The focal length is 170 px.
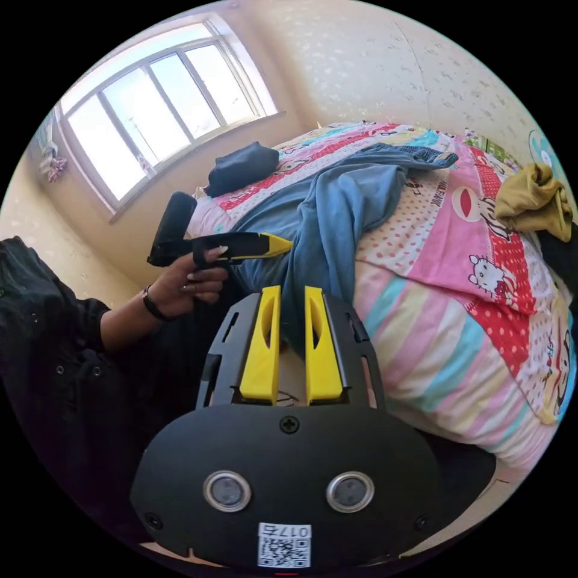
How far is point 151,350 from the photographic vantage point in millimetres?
253

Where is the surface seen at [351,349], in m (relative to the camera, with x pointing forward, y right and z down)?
(0.075, 0.030, 0.026)

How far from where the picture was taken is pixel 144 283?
122.3cm

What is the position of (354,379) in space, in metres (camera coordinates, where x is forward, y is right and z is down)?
(0.062, 0.027, 0.035)

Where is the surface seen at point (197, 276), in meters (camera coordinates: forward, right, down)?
(0.200, -0.119, -0.024)

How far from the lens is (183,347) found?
0.985 feet

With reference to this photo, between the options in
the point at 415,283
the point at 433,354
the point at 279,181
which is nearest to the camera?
the point at 433,354

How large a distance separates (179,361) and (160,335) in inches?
2.63

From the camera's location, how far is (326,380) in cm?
6.3

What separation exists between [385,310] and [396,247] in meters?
0.107

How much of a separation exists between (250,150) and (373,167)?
1.789ft

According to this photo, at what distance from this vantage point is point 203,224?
20.32 inches

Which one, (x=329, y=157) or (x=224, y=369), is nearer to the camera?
(x=224, y=369)

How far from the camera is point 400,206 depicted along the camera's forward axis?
0.270 meters

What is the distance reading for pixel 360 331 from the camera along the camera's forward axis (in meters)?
0.083

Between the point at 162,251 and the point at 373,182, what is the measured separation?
0.401m

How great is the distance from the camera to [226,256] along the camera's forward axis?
0.188 metres

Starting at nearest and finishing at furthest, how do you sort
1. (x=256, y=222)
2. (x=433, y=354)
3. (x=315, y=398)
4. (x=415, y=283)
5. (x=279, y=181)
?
1. (x=315, y=398)
2. (x=433, y=354)
3. (x=415, y=283)
4. (x=256, y=222)
5. (x=279, y=181)

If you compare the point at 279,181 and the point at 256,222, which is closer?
the point at 256,222

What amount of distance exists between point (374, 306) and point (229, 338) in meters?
0.166

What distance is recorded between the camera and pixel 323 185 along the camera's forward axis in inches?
12.18

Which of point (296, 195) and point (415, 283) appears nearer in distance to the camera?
point (415, 283)

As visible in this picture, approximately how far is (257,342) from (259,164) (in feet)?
2.417
